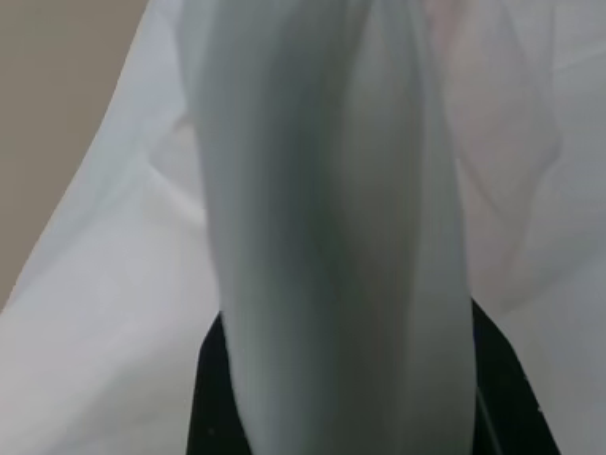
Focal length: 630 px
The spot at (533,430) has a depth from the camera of 6.8 centimeters.
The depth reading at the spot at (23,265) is 20.7 centimeters.
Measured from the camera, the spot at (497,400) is 7.0 centimeters away.
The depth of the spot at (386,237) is 7.2 centimeters.
